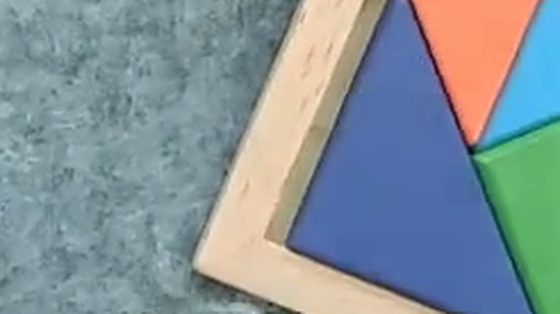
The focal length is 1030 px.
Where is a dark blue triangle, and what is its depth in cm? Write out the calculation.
Pixel: (397, 215)
Opposite edges: (290, 237), (472, 165)
Span in pixels = √((472 − 290)² + (237 − 165)²) = 196 px
True span ≈ 3.3 cm
Depth = focal length × true span ÷ span in pixels = 1030 × 3.3 ÷ 196 = 17.3 cm
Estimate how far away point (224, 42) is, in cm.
18.1
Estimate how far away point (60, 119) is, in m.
0.18
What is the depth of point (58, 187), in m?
0.18
